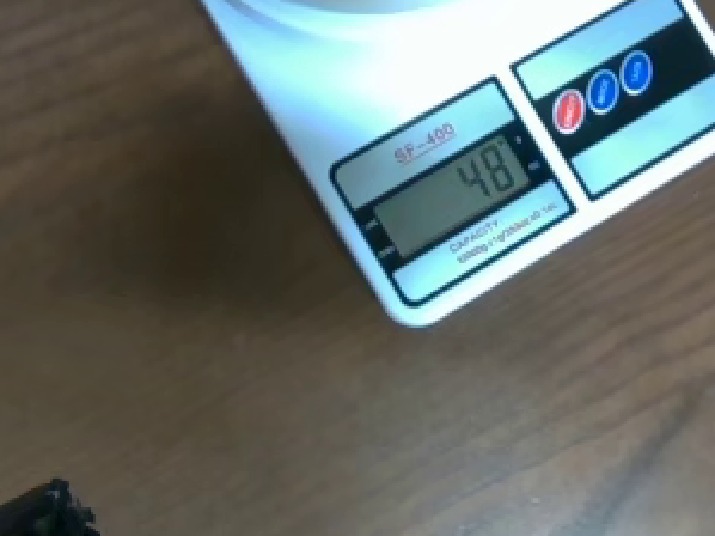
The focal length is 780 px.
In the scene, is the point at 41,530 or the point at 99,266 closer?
the point at 41,530

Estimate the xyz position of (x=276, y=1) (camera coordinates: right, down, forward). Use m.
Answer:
(-0.025, -0.083, 0.244)

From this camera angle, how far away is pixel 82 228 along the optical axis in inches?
11.37

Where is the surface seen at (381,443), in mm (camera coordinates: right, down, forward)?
(9, 61, 269)

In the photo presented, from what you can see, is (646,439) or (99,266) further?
(99,266)

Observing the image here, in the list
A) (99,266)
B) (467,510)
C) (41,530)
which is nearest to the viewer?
(41,530)

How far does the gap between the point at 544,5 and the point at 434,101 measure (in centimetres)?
5.4

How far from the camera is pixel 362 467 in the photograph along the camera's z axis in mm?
267

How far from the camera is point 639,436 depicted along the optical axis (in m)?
0.264

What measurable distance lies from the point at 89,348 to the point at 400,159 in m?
0.126

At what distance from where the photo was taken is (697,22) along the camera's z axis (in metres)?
0.270

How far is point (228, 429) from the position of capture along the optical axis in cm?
27.2

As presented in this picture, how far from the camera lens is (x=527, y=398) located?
26.9cm

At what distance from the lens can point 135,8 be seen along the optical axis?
304 mm

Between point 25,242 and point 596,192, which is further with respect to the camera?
point 25,242

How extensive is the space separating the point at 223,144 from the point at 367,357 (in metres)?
0.095

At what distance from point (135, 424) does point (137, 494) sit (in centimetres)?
2.3

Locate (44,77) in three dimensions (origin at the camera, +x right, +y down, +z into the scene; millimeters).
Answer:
(-115, -71, 301)

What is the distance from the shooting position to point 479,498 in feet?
0.864

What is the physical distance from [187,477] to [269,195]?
0.335ft

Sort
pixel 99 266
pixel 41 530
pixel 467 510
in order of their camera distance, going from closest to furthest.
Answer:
pixel 41 530, pixel 467 510, pixel 99 266

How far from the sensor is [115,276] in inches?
11.20
